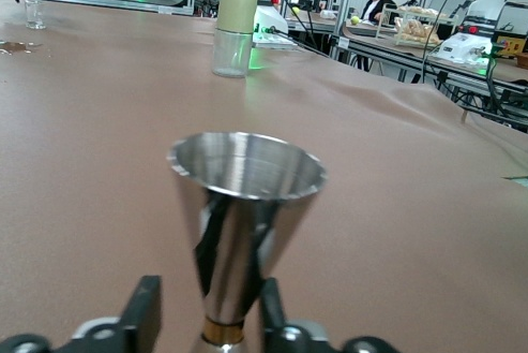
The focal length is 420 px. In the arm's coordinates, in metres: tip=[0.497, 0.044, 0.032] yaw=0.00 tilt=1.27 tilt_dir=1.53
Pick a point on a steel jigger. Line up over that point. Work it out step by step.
Steel jigger: at (246, 201)
Where the gripper would land: (209, 299)
Offset right in the picture ≈ 0.005 m
Offset up in the picture ≈ -0.041 m, ignoring height (the point only appears above the landing spot because of the viewpoint)
Picture right, in the arm's axes = (cos(yaw), sin(yaw)) = (cos(0.00), sin(0.00)) = (1.000, 0.000)
Picture up, in the arm's axes = (-sin(yaw), cos(yaw)) = (0.000, 1.000)
Move = offset right · picture right + offset up · picture up = 0.005 · (1.000, 0.000) + (-0.041) · (0.000, 1.000) = (0.005, -0.041) m
Target = tip + move = (0.497, 0.044) + (0.005, -0.041) = (0.502, 0.003) m
Length of the move = √(0.005² + (-0.041)²) = 0.041 m
Already lined up (within 0.02 m)? 0.041 ≥ 0.02, so no
